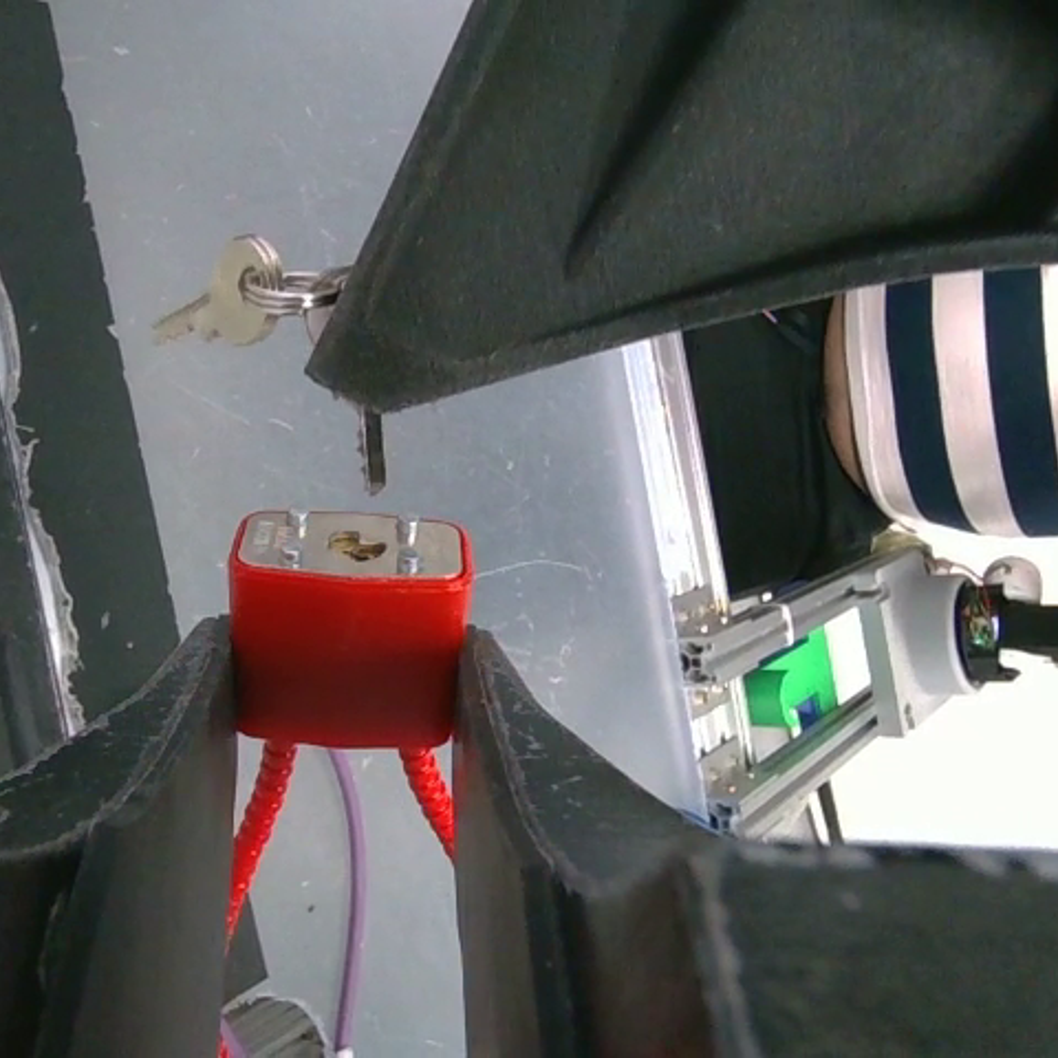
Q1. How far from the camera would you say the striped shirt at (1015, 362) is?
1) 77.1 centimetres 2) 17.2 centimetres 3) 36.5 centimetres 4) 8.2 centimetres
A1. 1

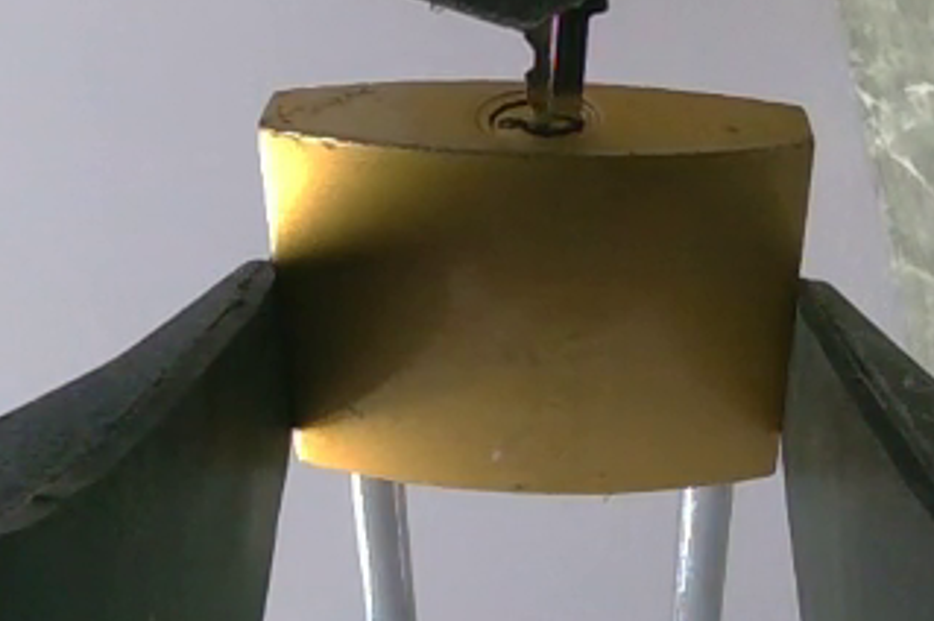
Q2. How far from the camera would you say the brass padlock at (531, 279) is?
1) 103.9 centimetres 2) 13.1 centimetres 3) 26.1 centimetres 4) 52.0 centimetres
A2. 2

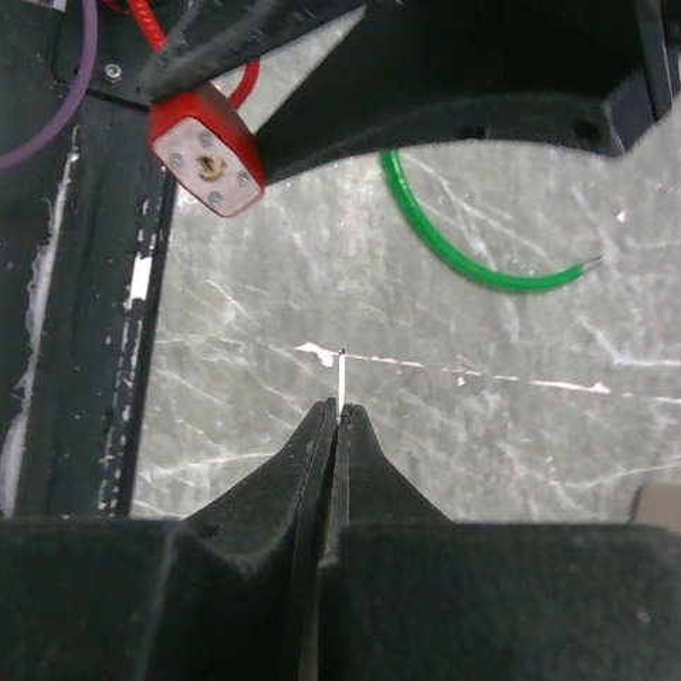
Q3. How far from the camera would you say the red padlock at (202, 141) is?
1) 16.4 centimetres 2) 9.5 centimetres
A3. 1

